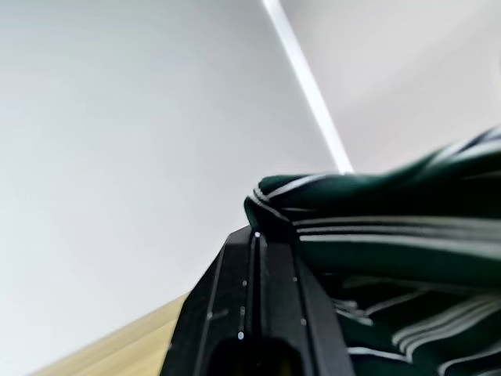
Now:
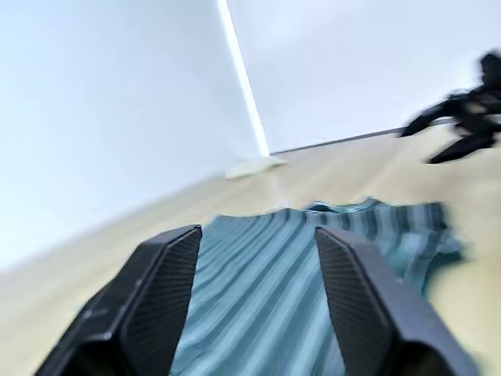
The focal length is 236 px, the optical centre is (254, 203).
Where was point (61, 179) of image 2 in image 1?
[182, 250]
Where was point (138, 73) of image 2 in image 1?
[243, 149]
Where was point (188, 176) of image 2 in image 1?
hidden
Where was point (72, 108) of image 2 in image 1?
[194, 187]
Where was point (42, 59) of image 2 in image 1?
[174, 151]
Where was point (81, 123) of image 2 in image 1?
[200, 198]
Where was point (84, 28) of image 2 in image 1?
[204, 121]
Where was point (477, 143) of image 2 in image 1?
out of view
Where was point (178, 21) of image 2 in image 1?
[275, 100]
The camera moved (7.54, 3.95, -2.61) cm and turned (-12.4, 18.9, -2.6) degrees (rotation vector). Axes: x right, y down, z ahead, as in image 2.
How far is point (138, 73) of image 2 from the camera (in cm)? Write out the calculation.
Match in image 1: (243, 149)
Lens distortion: small
Without the rotation = (243, 149) rotated by (12.4, -18.9, 2.6) degrees = (160, 82)
Shift in x = 160 - 138 = 22 px
Pixels from centre = 160 - 254 = -94 px
Depth = (focal length × move right - pixels from centre × move ahead) / shift = (236 × 7.54 - (-94) × (-2.61)) / 22 = (1779.44 - 245.34) / 22 = 1534.1 / 22 = 69.7 cm
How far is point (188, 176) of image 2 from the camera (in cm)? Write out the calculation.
Match in image 1: hidden, so can't triangulate
Depth by eye ≈ 84.1 cm
